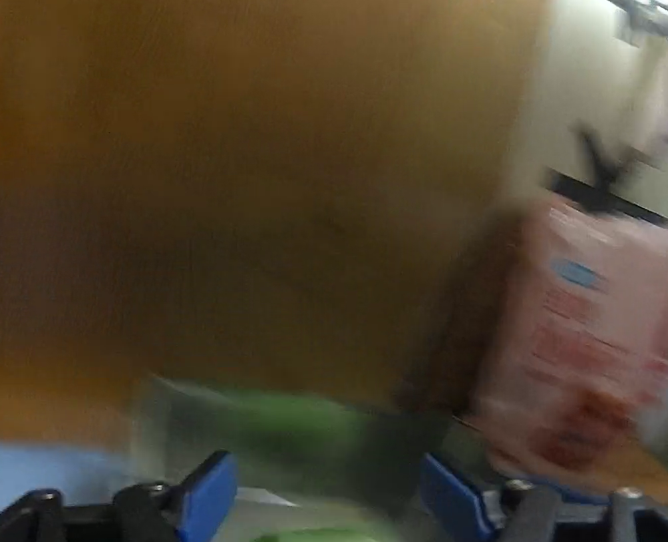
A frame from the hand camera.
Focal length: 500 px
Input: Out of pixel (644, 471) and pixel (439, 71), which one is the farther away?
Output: Pixel (644, 471).
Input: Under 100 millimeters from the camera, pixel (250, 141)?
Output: No.
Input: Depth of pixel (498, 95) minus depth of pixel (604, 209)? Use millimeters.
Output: -95 millimeters.
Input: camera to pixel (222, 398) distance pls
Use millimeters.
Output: 261 millimeters.
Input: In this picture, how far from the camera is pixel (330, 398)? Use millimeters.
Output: 388 millimeters.
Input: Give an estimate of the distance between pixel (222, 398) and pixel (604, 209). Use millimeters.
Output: 356 millimeters.
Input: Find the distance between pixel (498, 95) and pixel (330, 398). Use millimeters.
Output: 260 millimeters.
